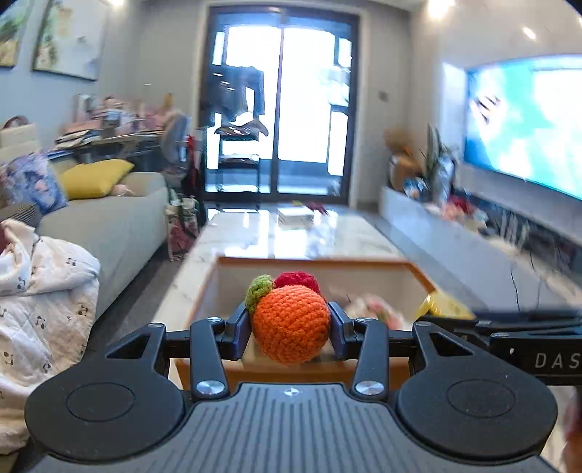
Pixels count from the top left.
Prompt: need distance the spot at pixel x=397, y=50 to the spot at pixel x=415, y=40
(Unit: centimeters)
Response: 23.4

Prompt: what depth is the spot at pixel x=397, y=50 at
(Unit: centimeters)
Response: 205.5

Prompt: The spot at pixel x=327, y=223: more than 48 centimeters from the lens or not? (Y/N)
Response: Y

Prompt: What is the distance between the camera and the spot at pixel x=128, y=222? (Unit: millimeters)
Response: 919

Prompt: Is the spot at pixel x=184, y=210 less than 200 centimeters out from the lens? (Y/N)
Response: Y

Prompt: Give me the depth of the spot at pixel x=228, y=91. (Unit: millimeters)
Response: 2164

